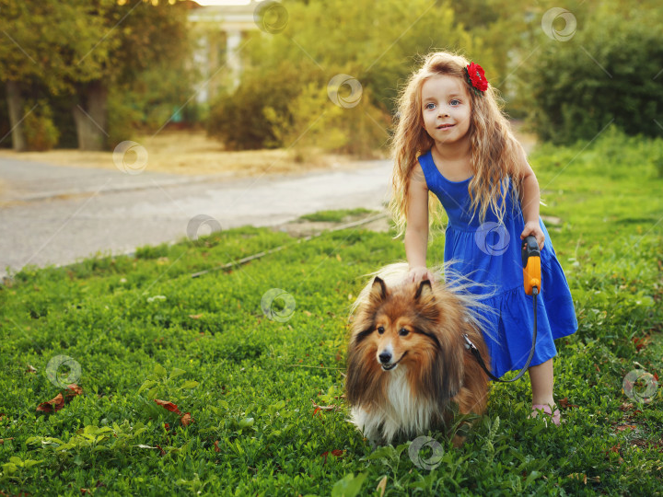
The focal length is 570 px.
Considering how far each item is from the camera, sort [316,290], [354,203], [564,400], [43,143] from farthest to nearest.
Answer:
[43,143] > [354,203] > [316,290] > [564,400]

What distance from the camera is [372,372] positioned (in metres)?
2.67

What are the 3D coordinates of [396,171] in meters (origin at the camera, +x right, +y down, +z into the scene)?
(0.39, -0.46, 3.38)

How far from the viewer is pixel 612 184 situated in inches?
476

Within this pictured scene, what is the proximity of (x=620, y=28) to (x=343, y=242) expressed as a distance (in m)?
15.3

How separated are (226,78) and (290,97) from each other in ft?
23.7

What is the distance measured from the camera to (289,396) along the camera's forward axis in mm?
3550

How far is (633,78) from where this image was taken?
1745 cm

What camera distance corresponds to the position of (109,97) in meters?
22.5

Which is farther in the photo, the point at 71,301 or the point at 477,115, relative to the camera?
the point at 71,301

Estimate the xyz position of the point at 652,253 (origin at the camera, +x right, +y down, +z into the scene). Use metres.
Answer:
(3.56, 0.06, 6.30)

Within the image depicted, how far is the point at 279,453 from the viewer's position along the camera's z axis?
291 cm

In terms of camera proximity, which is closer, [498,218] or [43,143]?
[498,218]

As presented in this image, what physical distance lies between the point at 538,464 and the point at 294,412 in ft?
4.36

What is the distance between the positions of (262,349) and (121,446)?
148cm

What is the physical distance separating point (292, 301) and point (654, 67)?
16.6 metres

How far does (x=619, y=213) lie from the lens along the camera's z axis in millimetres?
8726

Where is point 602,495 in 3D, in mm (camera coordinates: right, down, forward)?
(1241, 1132, 2602)

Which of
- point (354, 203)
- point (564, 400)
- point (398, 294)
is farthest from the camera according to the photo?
point (354, 203)

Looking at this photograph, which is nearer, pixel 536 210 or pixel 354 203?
pixel 536 210

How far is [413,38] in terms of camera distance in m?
21.9

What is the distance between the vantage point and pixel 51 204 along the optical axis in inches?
429

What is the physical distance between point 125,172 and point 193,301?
39.9 feet
